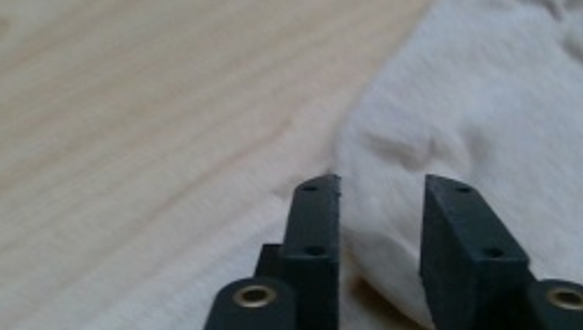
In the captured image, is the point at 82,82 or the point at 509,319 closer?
the point at 509,319

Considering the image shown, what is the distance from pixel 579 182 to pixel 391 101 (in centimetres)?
5.3

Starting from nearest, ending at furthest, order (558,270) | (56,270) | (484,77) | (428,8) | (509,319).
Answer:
(509,319) < (558,270) < (56,270) < (484,77) < (428,8)

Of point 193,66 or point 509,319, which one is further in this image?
point 193,66

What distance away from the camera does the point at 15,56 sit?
16.7cm

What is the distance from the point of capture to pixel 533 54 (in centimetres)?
15.4

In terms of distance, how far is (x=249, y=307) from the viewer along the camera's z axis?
6.6 centimetres

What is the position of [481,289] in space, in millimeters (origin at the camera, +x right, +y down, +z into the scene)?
(27, 18, 69)

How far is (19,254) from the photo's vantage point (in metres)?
0.13

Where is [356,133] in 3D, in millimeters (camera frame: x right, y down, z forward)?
(16, -8, 125)

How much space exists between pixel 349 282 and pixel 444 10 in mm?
105

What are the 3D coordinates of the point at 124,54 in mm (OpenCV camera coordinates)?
(-52, -35, 165)

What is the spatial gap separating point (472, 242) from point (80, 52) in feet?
0.46

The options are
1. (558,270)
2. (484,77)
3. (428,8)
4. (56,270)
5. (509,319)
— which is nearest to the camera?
(509,319)

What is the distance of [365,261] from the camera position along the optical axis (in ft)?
0.32

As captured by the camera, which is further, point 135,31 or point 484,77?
point 135,31

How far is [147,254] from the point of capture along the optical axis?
12.6cm

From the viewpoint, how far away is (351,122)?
0.433 ft

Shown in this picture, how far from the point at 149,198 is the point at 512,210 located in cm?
9.0

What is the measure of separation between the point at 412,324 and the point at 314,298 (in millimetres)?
46

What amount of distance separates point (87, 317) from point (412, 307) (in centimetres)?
7.4

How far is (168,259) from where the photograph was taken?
12.4 cm

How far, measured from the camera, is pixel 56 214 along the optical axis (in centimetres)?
13.3
